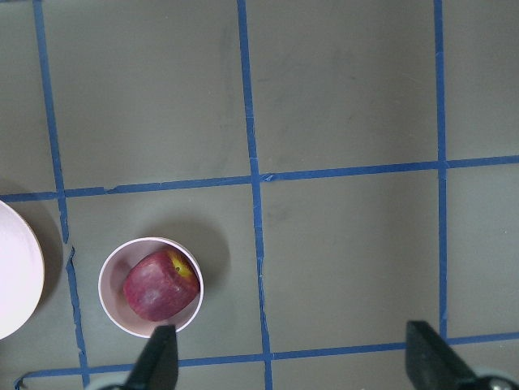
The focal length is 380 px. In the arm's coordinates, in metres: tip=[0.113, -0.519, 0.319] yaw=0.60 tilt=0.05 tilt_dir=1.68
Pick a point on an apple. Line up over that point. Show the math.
Apple: pixel (162, 284)
Going straight down, the gripper lands at: (267, 228)
Gap right in the image ≈ -0.117 m
Gap up in the image ≈ -0.050 m
Image right, in the arm's axes = (cos(yaw), sin(yaw)) = (cos(0.60), sin(0.60)) = (0.825, 0.565)
Image up, in the arm's axes = (-sin(yaw), cos(yaw)) = (-0.565, 0.825)
Move = gap right × image right + gap up × image up = -0.117 × (0.825, 0.565) + (-0.050) × (-0.565, 0.825) = (-0.068, -0.107) m
New position = tip + move = (0.113, -0.519) + (-0.068, -0.107) = (0.045, -0.626) m
Length of the move = √((-0.068)² + (-0.107)²) = 0.127 m
Lined up before the move (within 0.02 m)? 0.127 ≥ 0.02, so no
